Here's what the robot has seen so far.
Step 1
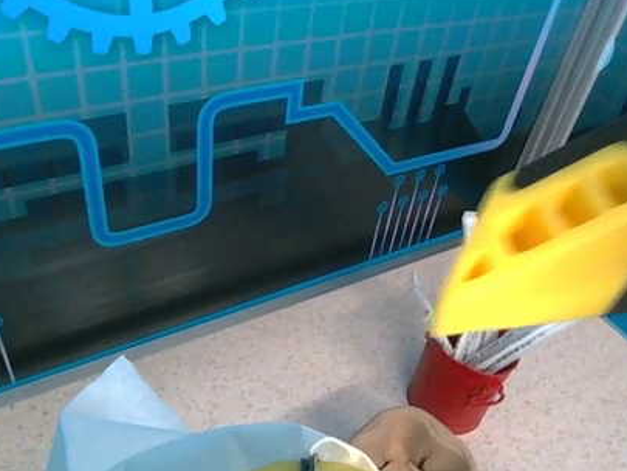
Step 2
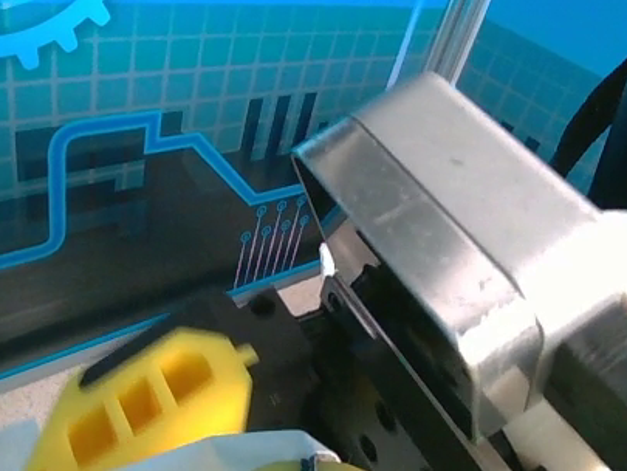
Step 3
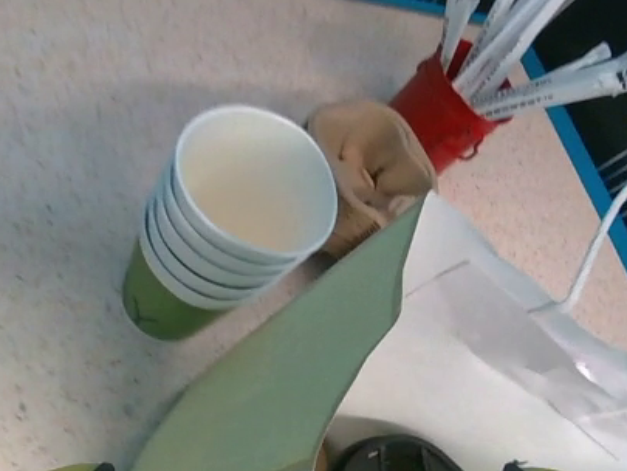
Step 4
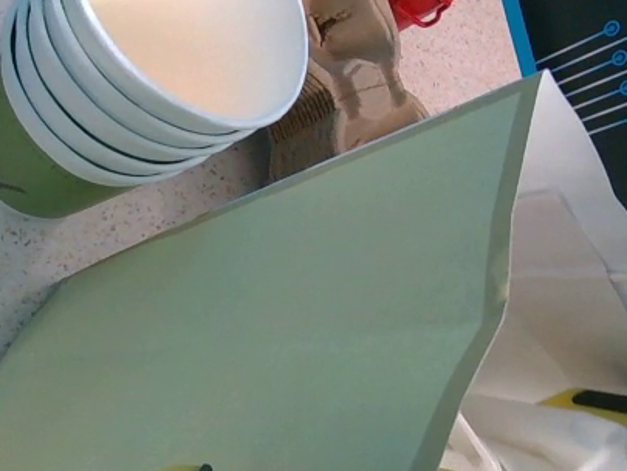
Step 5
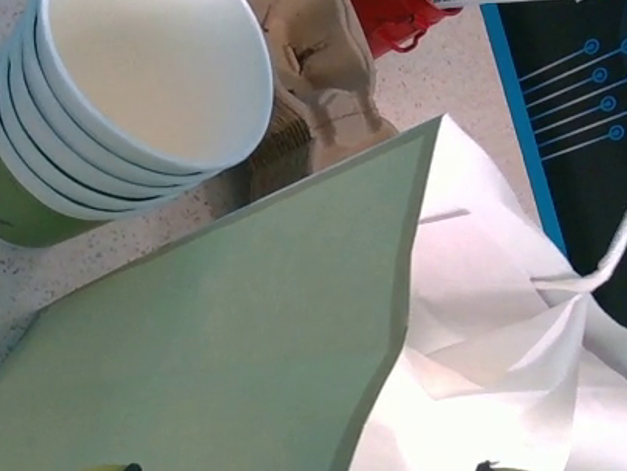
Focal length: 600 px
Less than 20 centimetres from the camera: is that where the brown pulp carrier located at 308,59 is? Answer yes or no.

No.

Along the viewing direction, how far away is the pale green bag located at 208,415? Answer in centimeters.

12.8

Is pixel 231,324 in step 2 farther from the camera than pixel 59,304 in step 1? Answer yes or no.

No.

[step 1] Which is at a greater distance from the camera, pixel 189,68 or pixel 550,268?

pixel 189,68

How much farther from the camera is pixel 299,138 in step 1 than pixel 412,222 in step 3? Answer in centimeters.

47.9

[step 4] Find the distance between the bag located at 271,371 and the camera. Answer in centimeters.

11.5

